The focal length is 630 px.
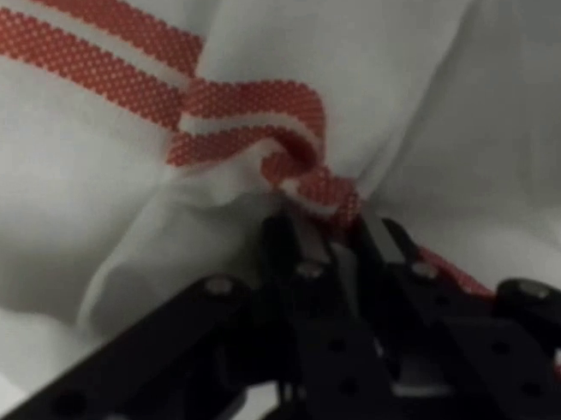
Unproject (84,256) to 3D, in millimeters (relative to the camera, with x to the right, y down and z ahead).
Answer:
(-51, 12, 161)

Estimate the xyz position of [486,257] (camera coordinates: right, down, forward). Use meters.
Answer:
(0.056, 0.013, 0.181)

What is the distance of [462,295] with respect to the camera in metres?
0.130

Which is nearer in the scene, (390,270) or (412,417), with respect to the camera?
(412,417)

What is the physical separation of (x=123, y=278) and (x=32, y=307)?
28 millimetres

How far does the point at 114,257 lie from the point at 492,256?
0.102 metres

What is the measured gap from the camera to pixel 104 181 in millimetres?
154

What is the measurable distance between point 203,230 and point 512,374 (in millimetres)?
82

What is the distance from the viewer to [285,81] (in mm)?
150

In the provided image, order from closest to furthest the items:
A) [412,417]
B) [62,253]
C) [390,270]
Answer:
[412,417] < [390,270] < [62,253]

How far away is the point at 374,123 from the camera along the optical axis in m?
0.160

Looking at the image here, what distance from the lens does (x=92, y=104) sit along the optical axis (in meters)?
0.146

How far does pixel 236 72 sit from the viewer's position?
146 millimetres

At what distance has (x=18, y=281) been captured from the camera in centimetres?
16.0

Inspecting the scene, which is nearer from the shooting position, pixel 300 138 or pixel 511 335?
pixel 511 335

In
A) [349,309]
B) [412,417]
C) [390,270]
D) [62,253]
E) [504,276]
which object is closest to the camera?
[412,417]

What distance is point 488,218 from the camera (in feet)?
0.592

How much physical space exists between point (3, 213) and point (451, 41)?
120mm

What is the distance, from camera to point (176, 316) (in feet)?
0.362

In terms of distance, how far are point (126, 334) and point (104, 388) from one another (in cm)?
1.4

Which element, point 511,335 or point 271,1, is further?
point 271,1

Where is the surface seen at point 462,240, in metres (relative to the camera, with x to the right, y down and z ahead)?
(0.049, 0.008, 0.179)
